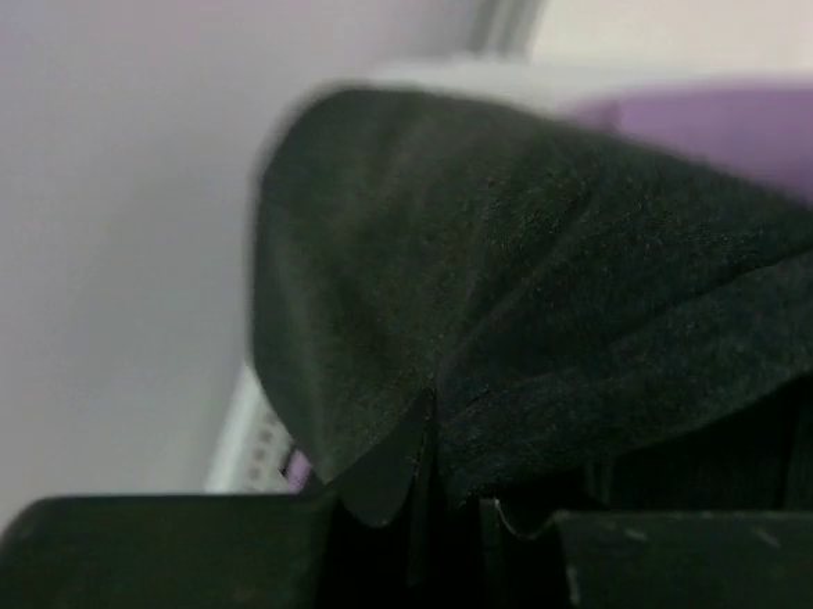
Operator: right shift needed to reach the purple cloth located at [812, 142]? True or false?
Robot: True.
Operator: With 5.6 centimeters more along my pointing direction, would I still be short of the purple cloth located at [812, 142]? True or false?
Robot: True.
